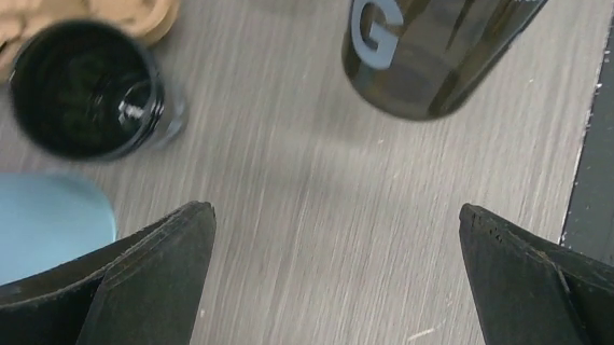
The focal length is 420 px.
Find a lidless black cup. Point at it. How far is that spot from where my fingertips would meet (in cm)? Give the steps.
Where the fingertips would meet: at (336, 211), depth ≈ 14.9 cm
Lidless black cup: at (92, 98), depth ≈ 31.5 cm
Forward = object depth − fingertip depth = 31.5 − 14.9 = 16.6 cm
Right of the fingertips ≈ -18.7 cm
Down from the fingertips ≈ -6.4 cm
Distance = √(forward² + right² + down²) = √(16.6² + (-18.7)² + (-6.4)²) = 25.8 cm
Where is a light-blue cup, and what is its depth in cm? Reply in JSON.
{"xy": [56, 216], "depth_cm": 28.7}
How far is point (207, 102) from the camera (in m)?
0.36
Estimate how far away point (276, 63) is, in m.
0.36
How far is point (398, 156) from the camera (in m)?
0.36
